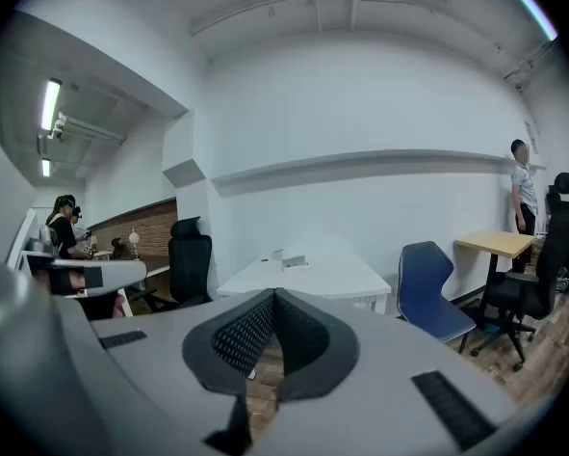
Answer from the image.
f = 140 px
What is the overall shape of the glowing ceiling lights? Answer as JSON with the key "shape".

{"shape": "long and straight, like a bar"}

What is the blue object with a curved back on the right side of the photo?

A chair

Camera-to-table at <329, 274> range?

0.726 m

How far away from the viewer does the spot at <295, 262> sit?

0.865 m

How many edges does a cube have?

12

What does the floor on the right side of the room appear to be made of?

Wood or wood-look planks

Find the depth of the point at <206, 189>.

1.014 m

